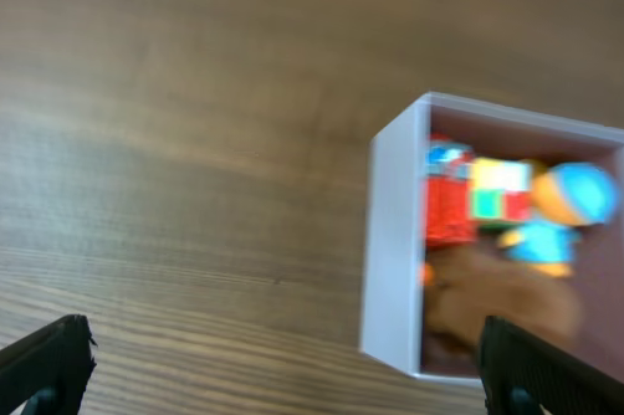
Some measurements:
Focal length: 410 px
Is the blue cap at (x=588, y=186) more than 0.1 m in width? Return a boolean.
false
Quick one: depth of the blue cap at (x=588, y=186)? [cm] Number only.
30.9
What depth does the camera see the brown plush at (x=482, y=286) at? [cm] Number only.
29.1
